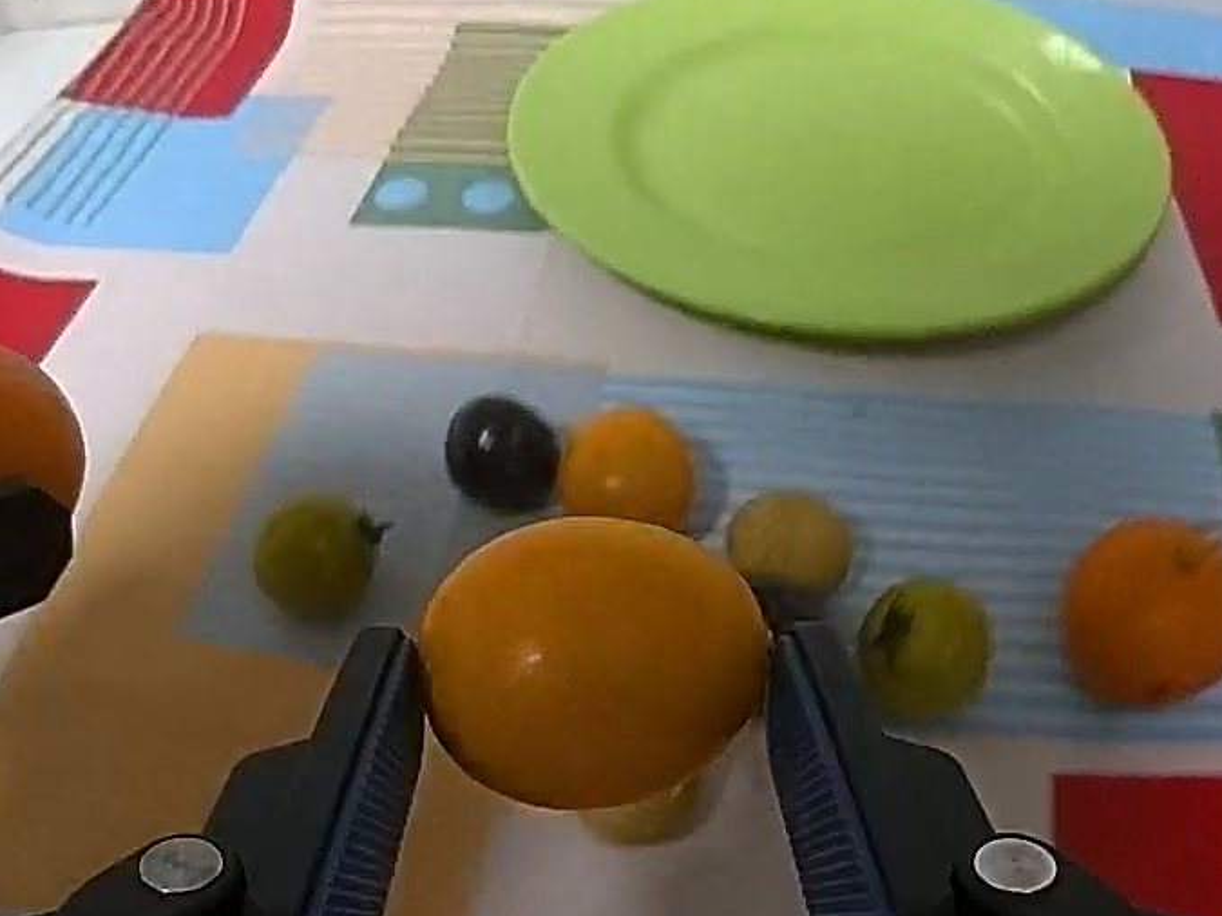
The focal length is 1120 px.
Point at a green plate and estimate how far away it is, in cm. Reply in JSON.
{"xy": [793, 151], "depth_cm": 36.1}
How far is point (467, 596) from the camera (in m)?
0.110
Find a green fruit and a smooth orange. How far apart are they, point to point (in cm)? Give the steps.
Green fruit: at (321, 543), depth ~ 23.5 cm
Smooth orange: at (592, 658), depth ~ 10.2 cm
Offset in the image plane ~ 6.0 cm
Depth offset = 23.5 - 10.2 = 13.3 cm
Straight-line distance = sqrt(offset in the image plane**2 + depth offset**2) = sqrt(6.0**2 + 13.3**2) = 14.6 cm
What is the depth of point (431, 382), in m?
0.301
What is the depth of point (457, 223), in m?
0.353
